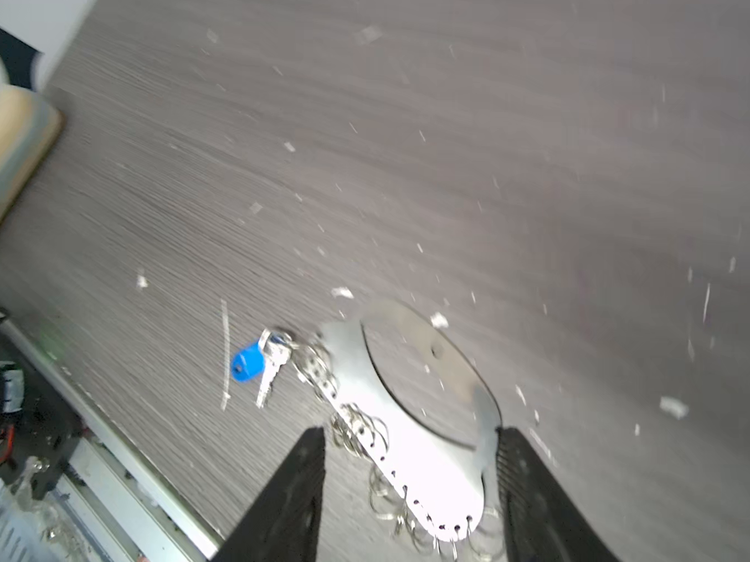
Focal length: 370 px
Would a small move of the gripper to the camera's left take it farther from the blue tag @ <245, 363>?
no

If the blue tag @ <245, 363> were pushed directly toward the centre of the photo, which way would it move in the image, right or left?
right

